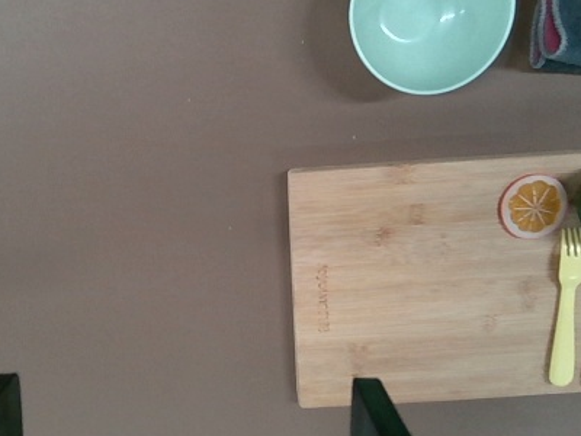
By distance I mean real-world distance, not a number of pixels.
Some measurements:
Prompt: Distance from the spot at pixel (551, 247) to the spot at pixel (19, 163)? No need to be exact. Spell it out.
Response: Forty-eight centimetres.

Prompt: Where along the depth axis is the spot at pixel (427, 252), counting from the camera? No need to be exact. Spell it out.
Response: Fifty-two centimetres.

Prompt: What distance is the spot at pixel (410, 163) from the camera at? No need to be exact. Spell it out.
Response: Fifty centimetres.

